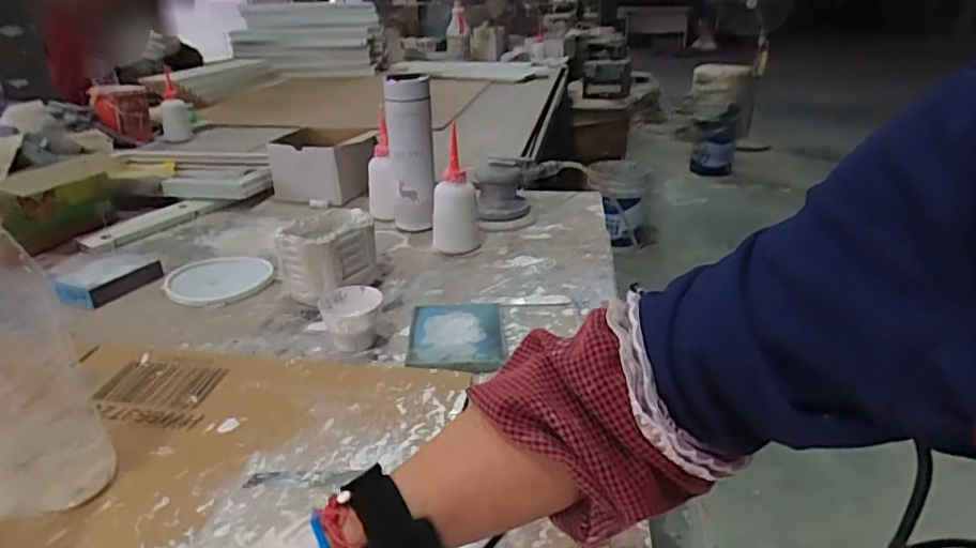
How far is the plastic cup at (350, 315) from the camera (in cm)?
63.4
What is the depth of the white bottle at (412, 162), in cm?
88.8
